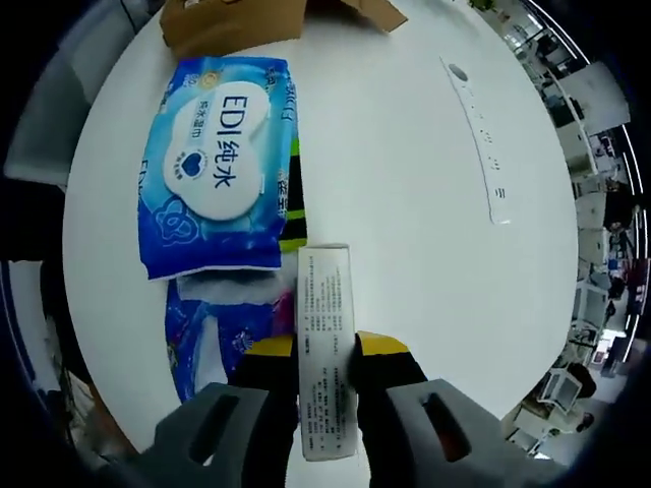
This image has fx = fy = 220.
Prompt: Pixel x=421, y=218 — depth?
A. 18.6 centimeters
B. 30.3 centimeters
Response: A.

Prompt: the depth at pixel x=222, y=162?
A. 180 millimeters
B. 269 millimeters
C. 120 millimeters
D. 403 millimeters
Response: C.

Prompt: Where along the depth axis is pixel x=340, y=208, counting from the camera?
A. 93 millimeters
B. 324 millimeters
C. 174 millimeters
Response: C.

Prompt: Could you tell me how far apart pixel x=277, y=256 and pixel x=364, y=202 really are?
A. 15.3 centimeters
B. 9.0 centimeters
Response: B.

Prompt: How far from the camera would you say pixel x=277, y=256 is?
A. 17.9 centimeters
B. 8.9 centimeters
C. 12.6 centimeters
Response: C.

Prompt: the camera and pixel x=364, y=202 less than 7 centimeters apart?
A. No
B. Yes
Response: A.

